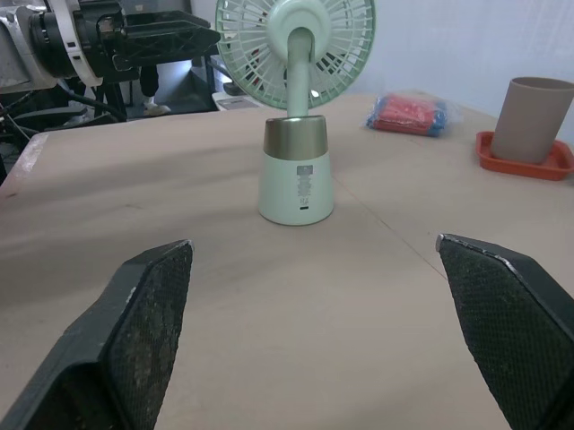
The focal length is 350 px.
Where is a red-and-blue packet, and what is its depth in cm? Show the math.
Location: (407, 114)
Opposite edges: (373, 110), (447, 119)
Apparent size = sqrt((447 - 373)^2 + (119 - 110)^2) = 75 px
Physical size ≈ 11.5 cm
Depth = focal length * physical size / apparent size = 350 * 11.5 / 75 = 53.7 cm
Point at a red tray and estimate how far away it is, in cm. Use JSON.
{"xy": [521, 169], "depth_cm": 42.8}
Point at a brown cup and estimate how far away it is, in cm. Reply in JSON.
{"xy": [534, 116], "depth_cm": 41.1}
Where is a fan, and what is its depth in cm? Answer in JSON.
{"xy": [300, 116], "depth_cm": 30.6}
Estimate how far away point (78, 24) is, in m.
0.26
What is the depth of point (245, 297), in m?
0.27
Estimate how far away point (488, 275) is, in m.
0.08
